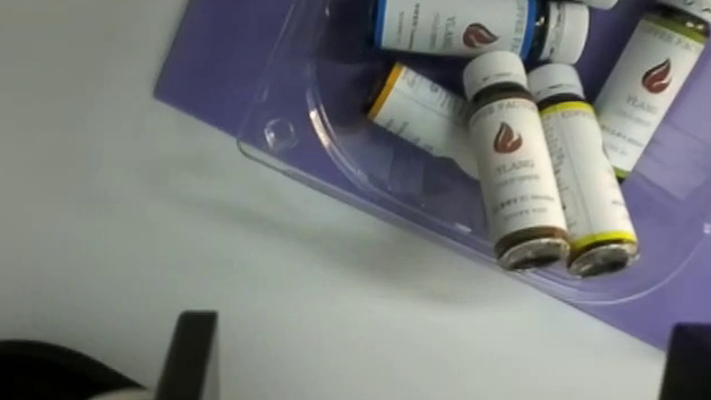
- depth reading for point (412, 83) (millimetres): 314
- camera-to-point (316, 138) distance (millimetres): 341
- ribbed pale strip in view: no
